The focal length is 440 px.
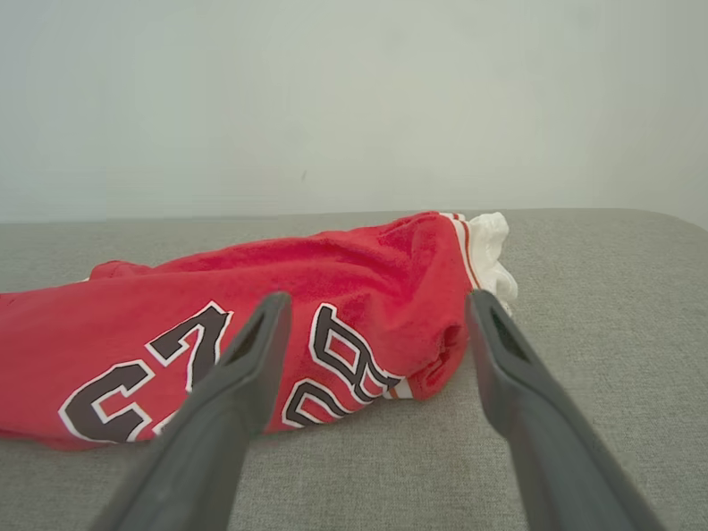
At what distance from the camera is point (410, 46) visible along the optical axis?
1.879 ft

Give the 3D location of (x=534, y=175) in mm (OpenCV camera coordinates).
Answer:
(262, -131, 622)

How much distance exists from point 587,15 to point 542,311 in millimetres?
445

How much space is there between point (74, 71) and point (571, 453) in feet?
2.511

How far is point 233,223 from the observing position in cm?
47.8

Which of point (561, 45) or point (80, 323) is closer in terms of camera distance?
point (80, 323)

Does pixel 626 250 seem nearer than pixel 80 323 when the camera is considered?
No

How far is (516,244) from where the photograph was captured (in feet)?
1.288

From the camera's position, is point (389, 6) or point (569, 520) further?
point (389, 6)

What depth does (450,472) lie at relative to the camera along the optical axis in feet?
0.667

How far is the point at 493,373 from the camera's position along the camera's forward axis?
0.275 ft

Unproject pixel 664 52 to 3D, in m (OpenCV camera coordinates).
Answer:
(0.399, -0.276, 0.535)

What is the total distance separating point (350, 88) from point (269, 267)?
42.0cm

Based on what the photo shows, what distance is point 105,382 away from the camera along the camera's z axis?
0.762 ft

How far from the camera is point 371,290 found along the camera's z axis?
0.221m

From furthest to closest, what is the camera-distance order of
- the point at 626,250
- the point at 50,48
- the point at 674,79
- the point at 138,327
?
the point at 50,48
the point at 674,79
the point at 626,250
the point at 138,327

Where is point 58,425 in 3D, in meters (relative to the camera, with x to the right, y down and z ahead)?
(-0.143, 0.078, 0.217)

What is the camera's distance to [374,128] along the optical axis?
622mm

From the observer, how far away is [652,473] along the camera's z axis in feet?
0.629

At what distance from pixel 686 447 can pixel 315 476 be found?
0.621 feet

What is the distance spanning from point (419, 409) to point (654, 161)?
0.579 meters

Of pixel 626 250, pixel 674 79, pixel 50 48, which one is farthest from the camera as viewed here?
pixel 50 48

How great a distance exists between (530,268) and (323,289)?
19.8 centimetres
